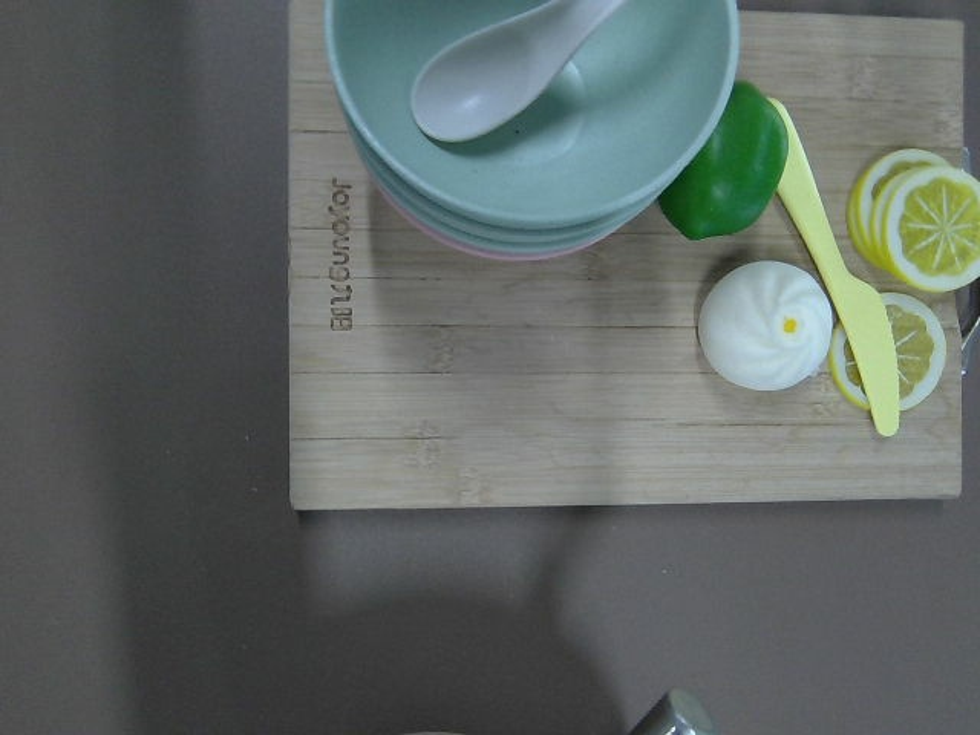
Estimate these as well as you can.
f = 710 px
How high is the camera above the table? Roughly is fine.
approximately 14 in
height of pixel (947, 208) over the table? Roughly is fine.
approximately 1 in
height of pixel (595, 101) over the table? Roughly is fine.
approximately 3 in
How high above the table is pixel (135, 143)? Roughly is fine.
approximately 0 in
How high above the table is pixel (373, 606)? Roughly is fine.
approximately 0 in
